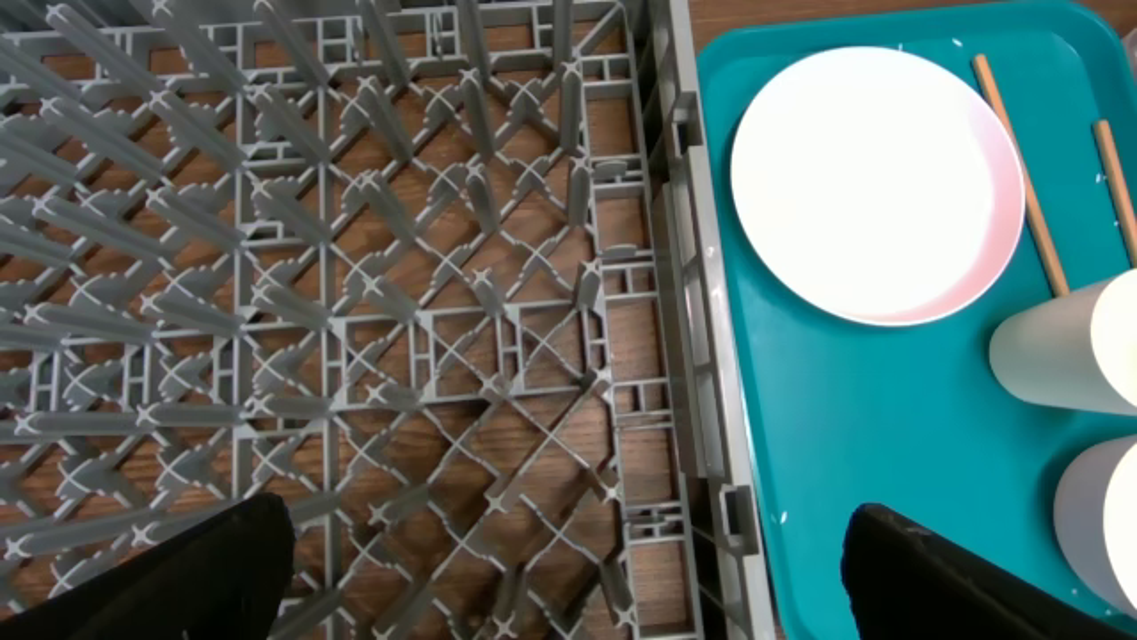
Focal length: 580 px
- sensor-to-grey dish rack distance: 34 cm.
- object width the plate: 18 cm.
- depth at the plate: 38 cm.
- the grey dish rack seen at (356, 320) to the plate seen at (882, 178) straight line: 35 cm.
